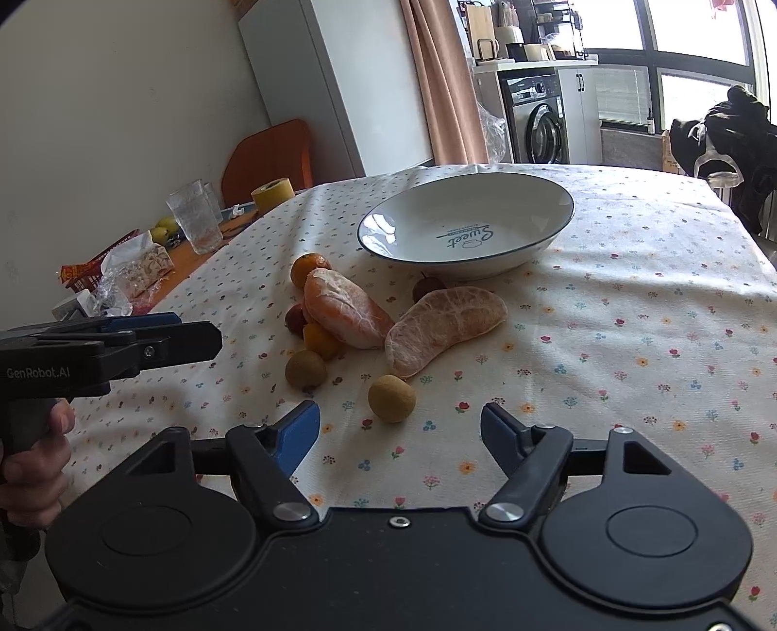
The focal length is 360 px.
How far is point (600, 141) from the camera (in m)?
2.17
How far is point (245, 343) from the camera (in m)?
0.30
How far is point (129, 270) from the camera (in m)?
0.49
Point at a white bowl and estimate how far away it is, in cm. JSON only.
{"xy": [473, 226], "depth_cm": 35.8}
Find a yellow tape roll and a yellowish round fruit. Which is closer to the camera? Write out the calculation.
Yellow tape roll: pixel (279, 191), depth ≈ 62.7 cm
Yellowish round fruit: pixel (389, 397), depth ≈ 19.4 cm
Comparison: 19.4 < 62.7
Closer: yellowish round fruit
